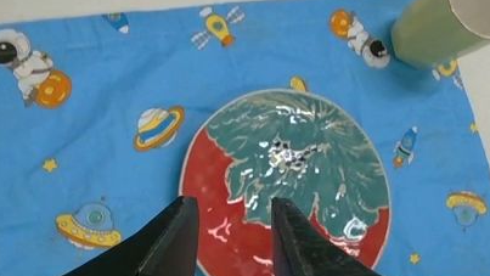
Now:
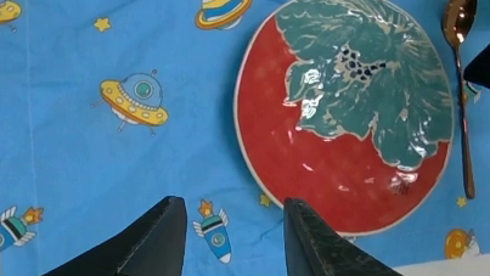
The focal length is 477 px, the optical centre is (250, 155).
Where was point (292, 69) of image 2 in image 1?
[230, 170]
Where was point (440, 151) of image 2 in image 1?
[382, 217]
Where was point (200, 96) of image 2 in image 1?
[148, 212]
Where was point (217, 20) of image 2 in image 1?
[153, 140]
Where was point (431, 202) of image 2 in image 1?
[384, 264]
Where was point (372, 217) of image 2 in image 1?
out of view
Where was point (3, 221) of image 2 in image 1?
out of view
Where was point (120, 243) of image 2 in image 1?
on the gripper
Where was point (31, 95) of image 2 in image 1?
out of view
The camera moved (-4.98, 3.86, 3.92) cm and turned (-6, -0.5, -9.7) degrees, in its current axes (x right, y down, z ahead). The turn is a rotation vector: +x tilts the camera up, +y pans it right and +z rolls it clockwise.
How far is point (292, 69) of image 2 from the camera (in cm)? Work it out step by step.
Same point in image 1: (230, 170)
Lens distortion: small
With the camera's turn undone = (230, 170) rotated by (6, 0.5, 9.7) degrees = (236, 117)
Shift in x = 236 - 292 = -56 px
Pixels from centre = 236 - 250 = -14 px
Depth = (focal length × move right - pixels from centre × move ahead) / shift = (477 × (-4.98) - (-14) × 3.92) / (-56) = (-2375.46 - (-54.88)) / (-56) = -2320.58 / (-56) = 41.4 cm
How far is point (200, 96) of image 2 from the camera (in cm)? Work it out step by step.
Same point in image 1: (148, 212)
Lens distortion: small
With the camera's turn undone = (148, 212) rotated by (6, 0.5, 9.7) degrees = (149, 144)
Shift in x = 149 - 200 = -51 px
Pixels from centre = 149 - 250 = -101 px
Depth = (focal length × move right - pixels from centre × move ahead) / shift = (477 × (-4.98) - (-101) × 3.92) / (-51) = (-2375.46 - (-395.92)) / (-51) = -1979.54 / (-51) = 38.8 cm
